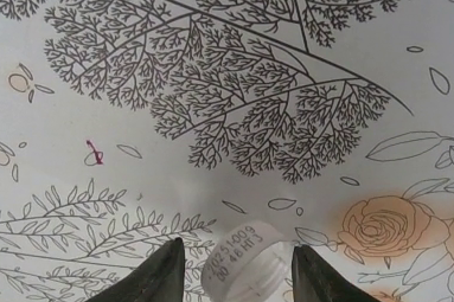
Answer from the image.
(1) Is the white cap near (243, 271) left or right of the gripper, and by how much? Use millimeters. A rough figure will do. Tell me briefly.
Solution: Something like 2 mm right.
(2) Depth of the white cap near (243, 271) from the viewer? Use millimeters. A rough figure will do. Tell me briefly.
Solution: 136 mm.
